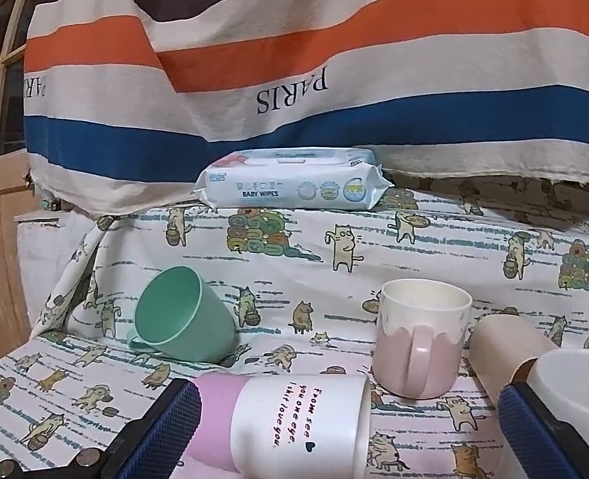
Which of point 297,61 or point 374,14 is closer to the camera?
point 374,14

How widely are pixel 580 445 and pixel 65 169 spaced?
539mm

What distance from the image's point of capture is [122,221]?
410mm

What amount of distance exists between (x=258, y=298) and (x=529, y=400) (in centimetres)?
34.2

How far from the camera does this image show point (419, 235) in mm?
360

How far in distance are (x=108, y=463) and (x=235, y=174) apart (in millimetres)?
345

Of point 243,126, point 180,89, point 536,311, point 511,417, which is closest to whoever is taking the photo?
point 511,417

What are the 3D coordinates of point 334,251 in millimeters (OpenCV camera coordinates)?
(43, 13, 378)

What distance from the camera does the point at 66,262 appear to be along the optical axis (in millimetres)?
423

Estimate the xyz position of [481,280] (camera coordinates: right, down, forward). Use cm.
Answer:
(20.6, 4.2, 35.0)

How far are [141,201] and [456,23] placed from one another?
1.451ft

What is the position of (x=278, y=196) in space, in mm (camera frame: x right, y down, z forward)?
(-18, -46, 382)

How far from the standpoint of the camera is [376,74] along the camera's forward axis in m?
0.400

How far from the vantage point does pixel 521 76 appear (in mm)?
321

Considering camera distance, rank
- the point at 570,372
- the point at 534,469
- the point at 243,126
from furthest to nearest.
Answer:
the point at 243,126 > the point at 570,372 > the point at 534,469

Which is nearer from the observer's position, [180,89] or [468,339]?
[468,339]

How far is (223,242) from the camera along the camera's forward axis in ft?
1.330

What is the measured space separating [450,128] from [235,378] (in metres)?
0.365

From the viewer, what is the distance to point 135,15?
34.6 centimetres

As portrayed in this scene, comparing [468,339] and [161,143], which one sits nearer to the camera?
[468,339]

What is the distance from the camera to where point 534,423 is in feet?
0.229

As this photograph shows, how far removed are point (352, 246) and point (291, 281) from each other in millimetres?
79

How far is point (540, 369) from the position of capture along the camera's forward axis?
12.8 cm
